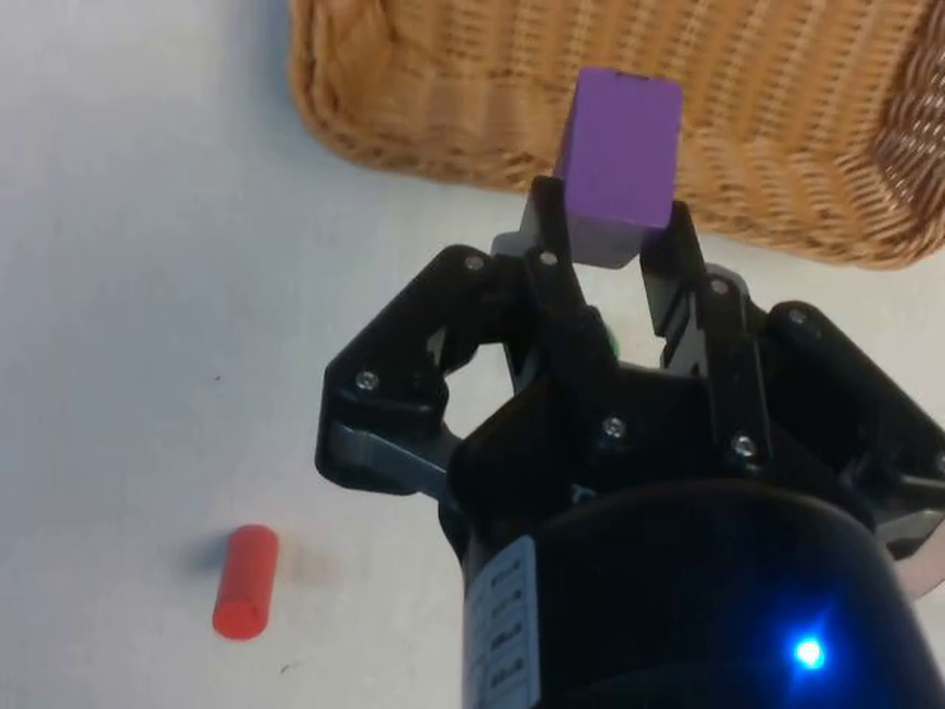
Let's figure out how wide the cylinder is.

2.8cm.

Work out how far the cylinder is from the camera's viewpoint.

48.2cm.

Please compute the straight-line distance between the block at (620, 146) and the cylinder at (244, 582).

35.1cm.

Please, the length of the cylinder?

6.6cm.

